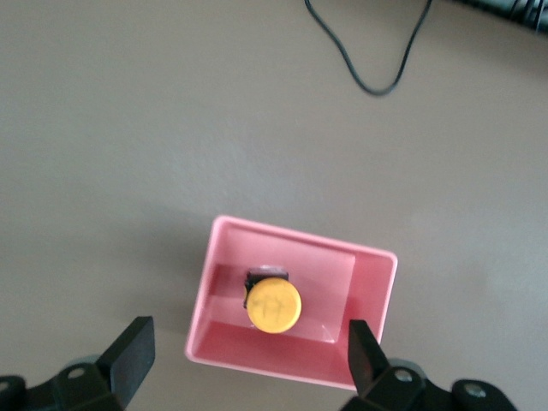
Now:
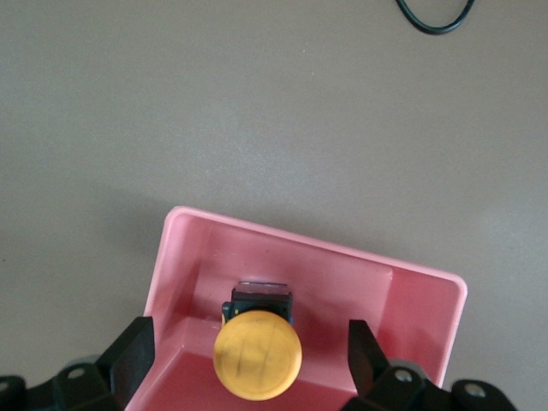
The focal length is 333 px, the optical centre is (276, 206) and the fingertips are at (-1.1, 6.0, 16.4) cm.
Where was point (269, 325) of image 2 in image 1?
[280, 285]
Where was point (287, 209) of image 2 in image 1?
[282, 216]
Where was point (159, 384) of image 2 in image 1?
[201, 339]
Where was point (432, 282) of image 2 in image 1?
[378, 259]
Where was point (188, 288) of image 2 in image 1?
[216, 274]
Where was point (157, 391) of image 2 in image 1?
[200, 343]
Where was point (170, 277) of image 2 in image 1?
[210, 266]
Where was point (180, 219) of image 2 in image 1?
[221, 224]
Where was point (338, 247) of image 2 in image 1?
[320, 238]
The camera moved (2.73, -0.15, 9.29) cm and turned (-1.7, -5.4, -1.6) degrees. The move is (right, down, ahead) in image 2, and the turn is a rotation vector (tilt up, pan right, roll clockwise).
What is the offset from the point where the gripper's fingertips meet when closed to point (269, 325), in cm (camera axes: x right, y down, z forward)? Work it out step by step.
Same point in image 1: (280, 285)
Lens distortion: small
Without the rotation = (280, 285) rotated by (1.7, 5.4, 1.6) degrees = (309, 276)
Shift in y = 276 - 325 = -49 px
Pixels from centre = 276 - 206 = 70 px
Depth = (focal length * move down - pixels from centre * move ahead) / shift = (333 * (-0.15) - 70 * 9.29) / (-49) = (-49.95 - 650.3) / (-49) = -700.25 / (-49) = 14.3 cm
Right of the camera = (x - centre x) * depth / focal length = (269 - 276) * 14.3 / 333 = -0.3 cm
Down from the camera = (y - centre y) * depth / focal length = (325 - 206) * 14.3 / 333 = 5.1 cm
Offset = (right, down, depth) - fingertips = (-0.3, 5.1, 14.3) - (-1.1, 6.0, 16.4) = (0.8, -0.9, -2.1) cm
Between the fingers? maybe
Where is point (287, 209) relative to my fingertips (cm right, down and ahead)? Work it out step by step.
Same point in image 1: (282, 216)
Lens distortion: small
Without the rotation = (282, 216) rotated by (1.7, 5.4, 1.6) degrees = (313, 207)
Shift in x = 313 - 287 = 26 px
Pixels from centre = 313 - 276 = 37 px
Depth = (focal length * move right - pixels from centre * move ahead) / shift = (333 * 2.73 - 37 * 9.29) / 26 = (909.09 - 343.73) / 26 = 565.36 / 26 = 21.7 cm
Right of the camera = (x - centre x) * depth / focal length = (287 - 276) * 21.7 / 333 = 0.7 cm
Down from the camera = (y - centre y) * depth / focal length = (209 - 206) * 21.7 / 333 = 0.2 cm
Offset = (right, down, depth) - fingertips = (0.7, 0.2, 21.7) - (-1.1, 6.0, 16.4) = (1.8, -5.8, 5.3) cm
Between the fingers? no
